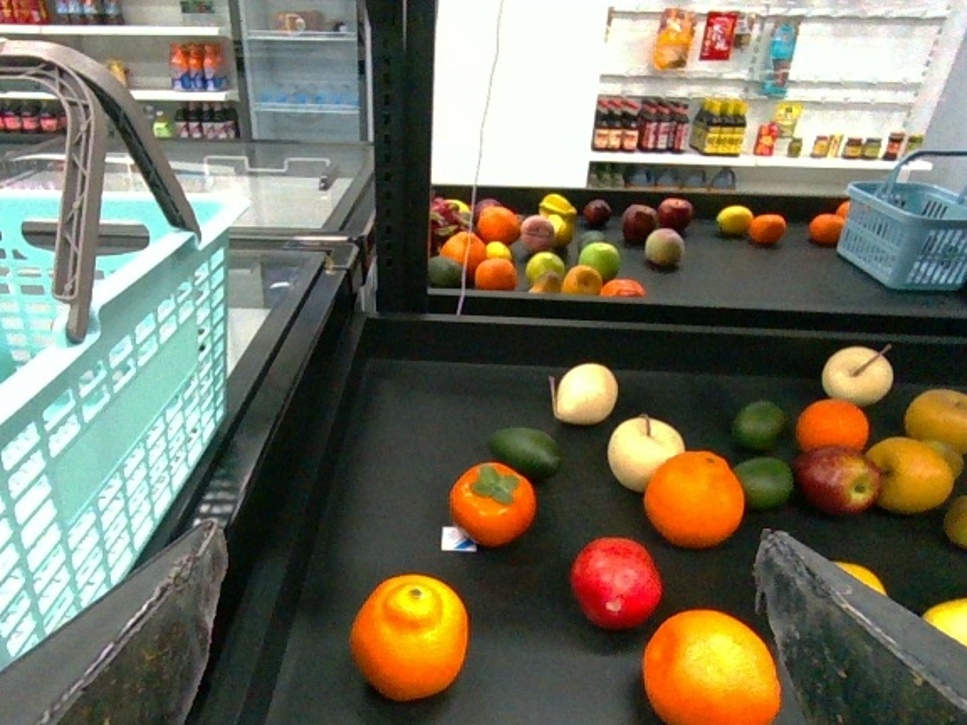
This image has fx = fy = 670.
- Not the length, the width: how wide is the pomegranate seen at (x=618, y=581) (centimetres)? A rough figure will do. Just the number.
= 7
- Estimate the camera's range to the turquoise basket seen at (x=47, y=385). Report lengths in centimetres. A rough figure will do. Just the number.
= 28
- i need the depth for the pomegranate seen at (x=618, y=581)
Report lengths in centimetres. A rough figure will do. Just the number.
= 56
